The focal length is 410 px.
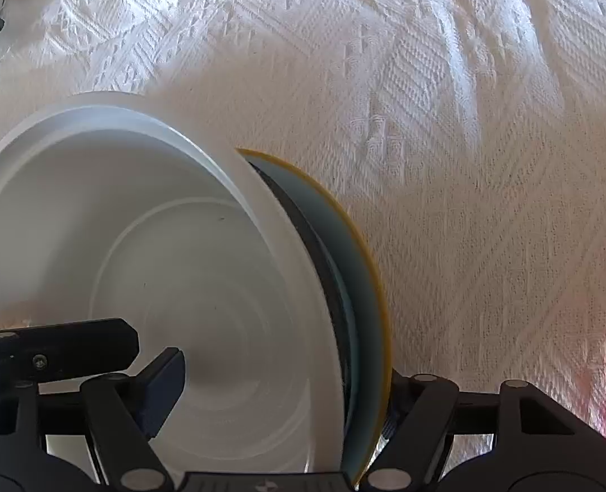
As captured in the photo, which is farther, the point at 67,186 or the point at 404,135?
the point at 404,135

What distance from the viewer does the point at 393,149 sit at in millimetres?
195

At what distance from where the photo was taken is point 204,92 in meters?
0.260

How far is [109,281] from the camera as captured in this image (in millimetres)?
140

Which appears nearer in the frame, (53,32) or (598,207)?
(598,207)

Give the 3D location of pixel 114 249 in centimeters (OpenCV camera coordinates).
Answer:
(-6.6, 0.1, 13.7)

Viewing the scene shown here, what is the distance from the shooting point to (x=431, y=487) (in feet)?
0.177

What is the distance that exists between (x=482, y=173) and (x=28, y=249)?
0.184 m

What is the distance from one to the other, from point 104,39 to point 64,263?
1.006ft

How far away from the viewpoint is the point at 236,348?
12.9cm

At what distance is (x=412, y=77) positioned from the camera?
0.199 meters

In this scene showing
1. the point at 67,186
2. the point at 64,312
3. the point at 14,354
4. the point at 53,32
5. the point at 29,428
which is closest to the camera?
the point at 29,428

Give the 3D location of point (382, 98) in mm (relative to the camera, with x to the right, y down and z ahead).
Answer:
(42, -75, 204)

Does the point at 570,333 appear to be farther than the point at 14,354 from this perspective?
Yes

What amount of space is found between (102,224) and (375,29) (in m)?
0.180

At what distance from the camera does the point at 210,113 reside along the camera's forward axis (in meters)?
0.253

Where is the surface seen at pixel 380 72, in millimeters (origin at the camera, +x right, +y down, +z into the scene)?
(43, -92, 207)

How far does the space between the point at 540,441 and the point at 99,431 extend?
0.259 feet

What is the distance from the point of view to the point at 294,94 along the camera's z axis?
8.98 inches

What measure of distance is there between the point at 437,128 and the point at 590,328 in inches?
4.50

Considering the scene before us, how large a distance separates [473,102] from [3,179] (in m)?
0.196

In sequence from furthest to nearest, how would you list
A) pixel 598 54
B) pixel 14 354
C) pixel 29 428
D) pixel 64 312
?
1. pixel 598 54
2. pixel 64 312
3. pixel 14 354
4. pixel 29 428

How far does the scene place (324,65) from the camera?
0.224 metres
